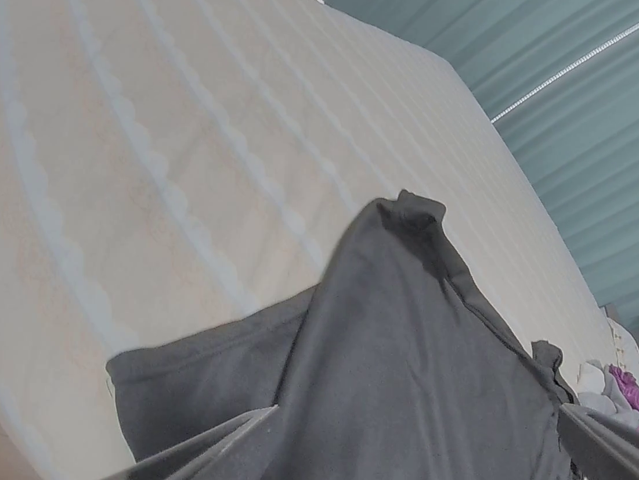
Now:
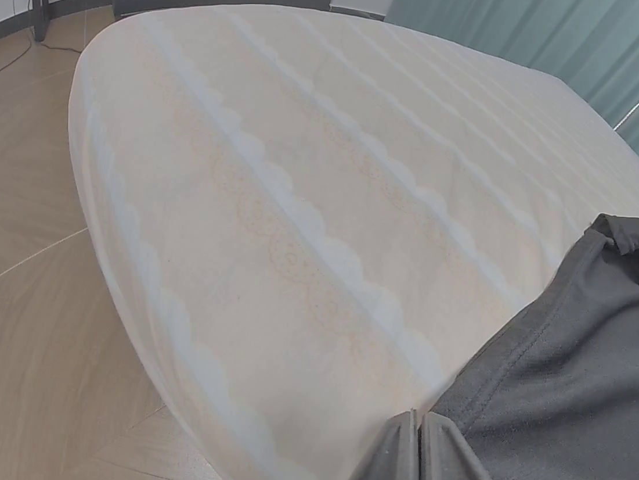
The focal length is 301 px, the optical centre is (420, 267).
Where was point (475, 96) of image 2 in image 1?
[295, 60]
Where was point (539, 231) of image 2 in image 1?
[285, 200]
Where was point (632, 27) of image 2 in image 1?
[536, 27]
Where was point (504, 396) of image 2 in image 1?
[157, 348]
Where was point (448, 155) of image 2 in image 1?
[206, 119]
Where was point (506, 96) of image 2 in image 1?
[345, 64]
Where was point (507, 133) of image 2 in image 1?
[311, 100]
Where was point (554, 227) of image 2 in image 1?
[312, 197]
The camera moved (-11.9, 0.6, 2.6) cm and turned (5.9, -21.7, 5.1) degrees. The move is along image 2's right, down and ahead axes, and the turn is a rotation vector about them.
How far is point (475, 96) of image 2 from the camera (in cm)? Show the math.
Same point in image 1: (295, 60)
Lens distortion: too large to triangulate
Depth by eye ≈ 36.5 cm
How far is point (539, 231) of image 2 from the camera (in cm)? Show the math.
Same point in image 1: (285, 200)
Lens distortion: too large to triangulate
Depth by eye ≈ 24.1 cm
